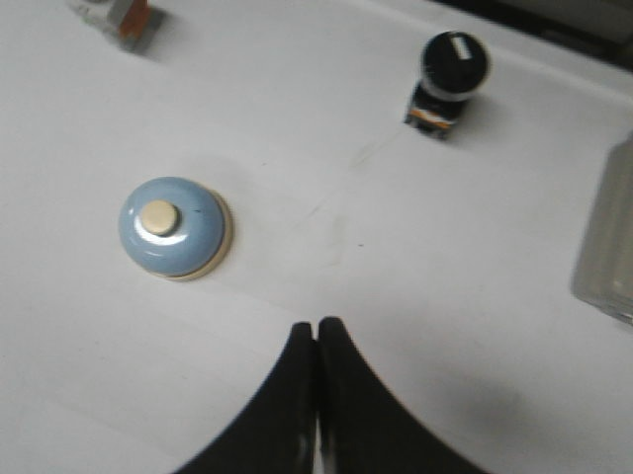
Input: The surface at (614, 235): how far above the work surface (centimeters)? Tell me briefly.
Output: Measured up from the work surface, the surface at (614, 235) is at 3.9 cm.
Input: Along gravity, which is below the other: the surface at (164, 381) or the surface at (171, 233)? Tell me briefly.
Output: The one that's lower is the surface at (164, 381).
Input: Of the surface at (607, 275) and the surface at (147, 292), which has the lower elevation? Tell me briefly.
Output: Of the surface at (607, 275) and the surface at (147, 292), the surface at (147, 292) is lower.
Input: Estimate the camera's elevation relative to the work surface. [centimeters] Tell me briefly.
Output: The lens's height over the work surface is 30.0 cm.
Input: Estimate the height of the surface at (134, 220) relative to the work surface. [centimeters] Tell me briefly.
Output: The surface at (134, 220) is 3.5 cm above the work surface.
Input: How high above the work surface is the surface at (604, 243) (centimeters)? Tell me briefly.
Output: Measured up from the work surface, the surface at (604, 243) is at 2.9 cm.
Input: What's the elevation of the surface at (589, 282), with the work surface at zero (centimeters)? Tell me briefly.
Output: Measured up from the work surface, the surface at (589, 282) is at 2.3 cm.
